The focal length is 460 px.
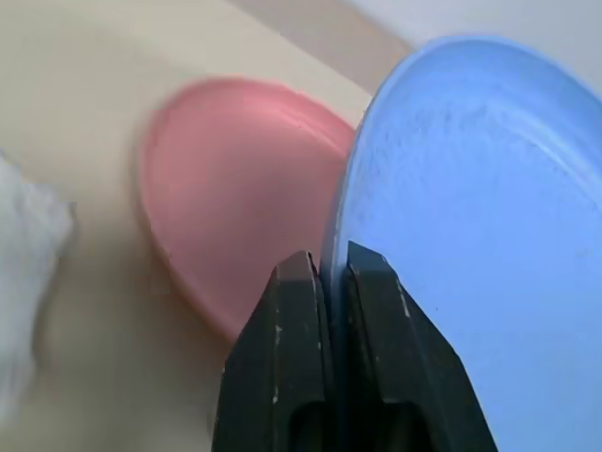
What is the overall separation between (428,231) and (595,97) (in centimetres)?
11.1

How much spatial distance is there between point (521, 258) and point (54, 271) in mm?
177

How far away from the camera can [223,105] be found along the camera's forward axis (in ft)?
0.920

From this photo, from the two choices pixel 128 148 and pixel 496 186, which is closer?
pixel 496 186

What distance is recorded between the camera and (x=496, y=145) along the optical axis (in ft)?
0.575

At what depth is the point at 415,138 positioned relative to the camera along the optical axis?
144mm

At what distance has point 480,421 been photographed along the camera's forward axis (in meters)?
0.061

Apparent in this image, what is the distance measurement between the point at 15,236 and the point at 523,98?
0.202m

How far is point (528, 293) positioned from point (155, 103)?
0.231m

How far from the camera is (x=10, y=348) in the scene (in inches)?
5.90

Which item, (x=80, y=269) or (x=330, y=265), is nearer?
(x=330, y=265)

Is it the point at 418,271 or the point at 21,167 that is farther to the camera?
the point at 21,167

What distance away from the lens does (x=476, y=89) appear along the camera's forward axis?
0.550ft

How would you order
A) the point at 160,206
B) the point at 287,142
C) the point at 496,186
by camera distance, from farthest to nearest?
the point at 287,142, the point at 160,206, the point at 496,186

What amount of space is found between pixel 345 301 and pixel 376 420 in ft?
0.070

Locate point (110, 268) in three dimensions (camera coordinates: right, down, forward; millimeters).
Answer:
(-82, 18, 193)

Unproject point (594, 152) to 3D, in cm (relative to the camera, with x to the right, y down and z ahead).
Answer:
(12.4, -3.1, 20.1)

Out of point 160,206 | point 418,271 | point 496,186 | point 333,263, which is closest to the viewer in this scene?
point 333,263

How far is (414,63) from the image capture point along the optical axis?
5.40 inches

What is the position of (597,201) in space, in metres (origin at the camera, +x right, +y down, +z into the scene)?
(0.129, -0.011, 0.205)

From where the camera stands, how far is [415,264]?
0.422ft

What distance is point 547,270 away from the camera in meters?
0.170

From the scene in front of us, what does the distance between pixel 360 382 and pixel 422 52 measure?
0.359ft
